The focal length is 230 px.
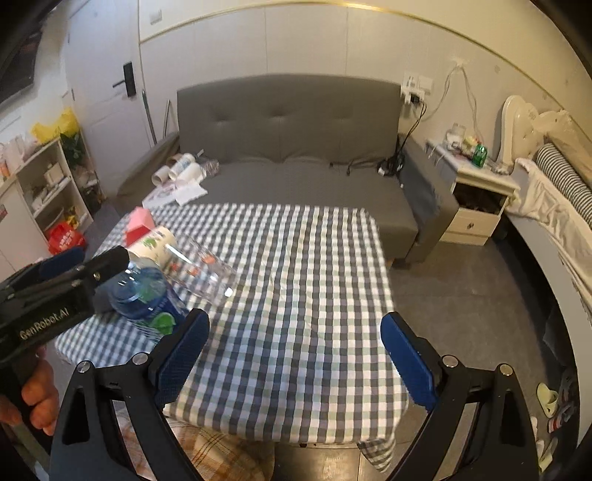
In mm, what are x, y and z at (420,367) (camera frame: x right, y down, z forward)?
(46, 44, 66)

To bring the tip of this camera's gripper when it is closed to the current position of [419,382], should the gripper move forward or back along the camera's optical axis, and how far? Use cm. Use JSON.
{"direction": "back", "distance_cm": 6.5}

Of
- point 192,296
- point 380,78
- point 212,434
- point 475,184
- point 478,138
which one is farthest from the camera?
point 478,138

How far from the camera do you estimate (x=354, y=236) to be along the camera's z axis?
1.287 feet

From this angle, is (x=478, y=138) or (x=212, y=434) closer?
(x=212, y=434)

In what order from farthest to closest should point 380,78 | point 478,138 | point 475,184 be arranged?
point 478,138
point 380,78
point 475,184

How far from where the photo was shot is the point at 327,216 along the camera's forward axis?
42.3cm

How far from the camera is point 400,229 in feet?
2.471

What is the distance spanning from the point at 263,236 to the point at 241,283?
0.097 meters

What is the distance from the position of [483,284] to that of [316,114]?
3.964 ft

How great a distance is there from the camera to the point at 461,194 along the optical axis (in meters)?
0.985

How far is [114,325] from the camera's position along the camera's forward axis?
256 mm

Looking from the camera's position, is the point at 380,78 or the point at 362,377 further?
the point at 380,78

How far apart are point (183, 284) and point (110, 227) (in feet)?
5.075

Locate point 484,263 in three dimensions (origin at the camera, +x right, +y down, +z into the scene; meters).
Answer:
(1.086, 0.088, 0.980)

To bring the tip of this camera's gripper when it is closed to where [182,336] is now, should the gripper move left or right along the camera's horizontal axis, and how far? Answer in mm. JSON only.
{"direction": "left", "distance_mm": 48}

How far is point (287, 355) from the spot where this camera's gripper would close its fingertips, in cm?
14.6

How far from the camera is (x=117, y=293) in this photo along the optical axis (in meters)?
0.179

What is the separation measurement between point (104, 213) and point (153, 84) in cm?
114.6

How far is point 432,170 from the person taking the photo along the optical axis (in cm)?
75.9

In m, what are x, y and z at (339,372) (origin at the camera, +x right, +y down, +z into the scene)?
(0.050, 0.142, 0.230)

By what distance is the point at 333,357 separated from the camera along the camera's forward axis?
0.243 meters

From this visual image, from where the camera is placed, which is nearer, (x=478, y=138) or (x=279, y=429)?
(x=279, y=429)

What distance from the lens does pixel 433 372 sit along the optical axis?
0.198ft

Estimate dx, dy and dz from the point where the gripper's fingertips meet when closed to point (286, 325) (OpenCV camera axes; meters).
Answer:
(-0.013, 0.059, 0.145)

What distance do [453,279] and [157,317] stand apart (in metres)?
1.169

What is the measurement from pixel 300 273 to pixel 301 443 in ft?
0.761
